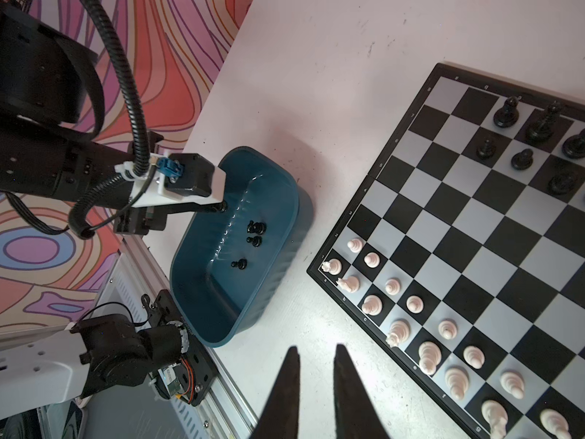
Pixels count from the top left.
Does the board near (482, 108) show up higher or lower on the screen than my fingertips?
higher
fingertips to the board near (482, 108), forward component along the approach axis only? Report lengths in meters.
0.214
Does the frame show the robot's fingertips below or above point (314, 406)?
above
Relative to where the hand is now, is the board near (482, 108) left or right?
right
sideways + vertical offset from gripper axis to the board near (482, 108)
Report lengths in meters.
right 0.179 and up 0.069
